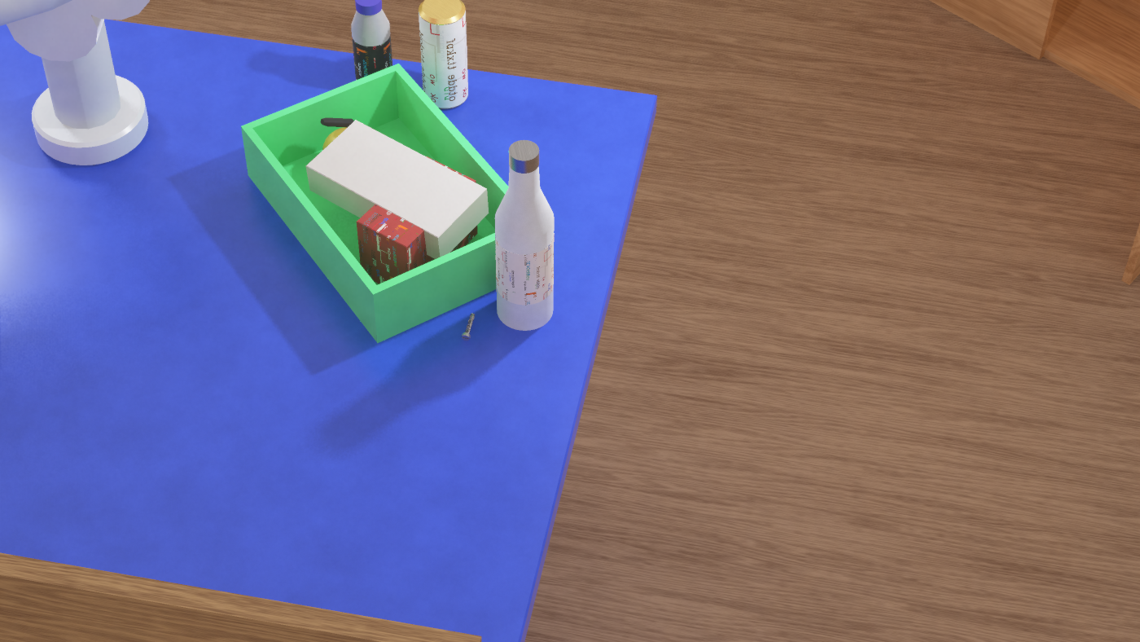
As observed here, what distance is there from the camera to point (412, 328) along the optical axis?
209.8 cm

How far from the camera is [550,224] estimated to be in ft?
6.581

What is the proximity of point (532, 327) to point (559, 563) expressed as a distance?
68.3cm

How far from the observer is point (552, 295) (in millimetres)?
2092

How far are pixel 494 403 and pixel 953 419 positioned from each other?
1.058 metres

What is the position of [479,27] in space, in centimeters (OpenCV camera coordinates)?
(-15.8, -51.0, 345.6)

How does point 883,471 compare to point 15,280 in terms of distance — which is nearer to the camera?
point 15,280

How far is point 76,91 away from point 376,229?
402 millimetres

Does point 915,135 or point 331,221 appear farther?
point 915,135

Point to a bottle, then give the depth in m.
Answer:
[370, 38], 2.278 m

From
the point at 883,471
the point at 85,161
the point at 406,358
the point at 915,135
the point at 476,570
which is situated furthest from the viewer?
the point at 915,135

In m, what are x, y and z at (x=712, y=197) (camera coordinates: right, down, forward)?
(0.227, -0.197, 3.178)

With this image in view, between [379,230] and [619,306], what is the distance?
38.67 inches

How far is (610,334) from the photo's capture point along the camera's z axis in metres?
2.979

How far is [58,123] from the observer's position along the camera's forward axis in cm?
225.5

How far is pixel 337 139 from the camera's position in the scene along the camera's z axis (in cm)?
216.2

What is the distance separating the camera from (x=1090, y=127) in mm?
3301

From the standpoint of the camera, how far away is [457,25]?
2242 millimetres

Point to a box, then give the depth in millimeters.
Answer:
(398, 186), 2117 millimeters
